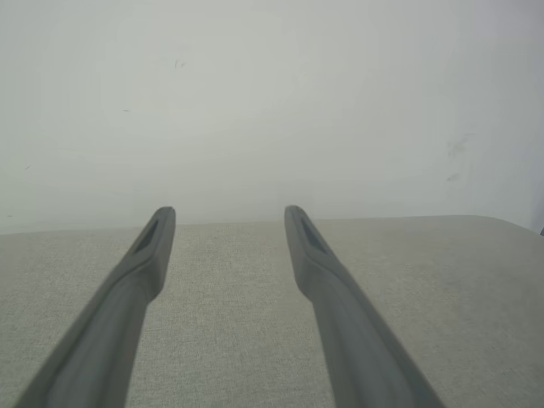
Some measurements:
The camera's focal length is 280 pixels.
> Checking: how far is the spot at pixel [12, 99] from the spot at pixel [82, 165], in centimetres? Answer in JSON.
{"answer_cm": 16.9}
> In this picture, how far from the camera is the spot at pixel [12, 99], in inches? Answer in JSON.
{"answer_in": 17.9}
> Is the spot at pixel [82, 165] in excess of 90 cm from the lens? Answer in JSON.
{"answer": false}
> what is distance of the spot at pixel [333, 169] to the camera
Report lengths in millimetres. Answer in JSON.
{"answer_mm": 711}
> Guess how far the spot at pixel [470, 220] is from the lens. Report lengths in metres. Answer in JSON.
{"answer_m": 0.608}
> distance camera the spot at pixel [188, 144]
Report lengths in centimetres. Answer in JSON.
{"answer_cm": 58.2}
